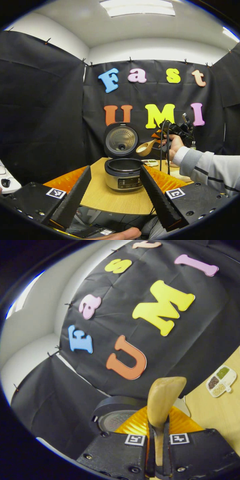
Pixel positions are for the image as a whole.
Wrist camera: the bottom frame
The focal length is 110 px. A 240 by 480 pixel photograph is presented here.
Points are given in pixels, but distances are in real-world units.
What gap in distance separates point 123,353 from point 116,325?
0.236 meters

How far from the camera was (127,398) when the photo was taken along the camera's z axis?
9.30 inches

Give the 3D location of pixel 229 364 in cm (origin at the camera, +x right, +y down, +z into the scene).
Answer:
(53.4, 2.5, 31.5)

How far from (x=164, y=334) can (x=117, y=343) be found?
33.9 cm

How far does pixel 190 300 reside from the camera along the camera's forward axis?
0.422 m

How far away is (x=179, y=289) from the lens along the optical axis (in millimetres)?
426

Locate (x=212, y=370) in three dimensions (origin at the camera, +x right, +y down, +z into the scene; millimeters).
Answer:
(563, 78, 468)

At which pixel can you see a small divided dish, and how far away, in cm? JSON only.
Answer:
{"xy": [221, 381], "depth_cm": 31.5}

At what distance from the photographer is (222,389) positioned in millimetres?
278

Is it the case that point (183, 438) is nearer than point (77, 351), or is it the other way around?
point (183, 438)

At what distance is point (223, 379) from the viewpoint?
308mm

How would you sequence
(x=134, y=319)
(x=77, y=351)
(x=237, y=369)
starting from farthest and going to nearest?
(x=77, y=351)
(x=134, y=319)
(x=237, y=369)

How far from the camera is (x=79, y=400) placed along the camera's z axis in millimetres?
794

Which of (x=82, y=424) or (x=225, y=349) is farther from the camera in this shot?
(x=82, y=424)

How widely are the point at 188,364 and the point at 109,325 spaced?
0.629 metres

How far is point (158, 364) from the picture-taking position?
2.146ft

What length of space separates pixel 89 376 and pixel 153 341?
2.306ft

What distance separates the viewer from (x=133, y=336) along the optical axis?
0.691 meters
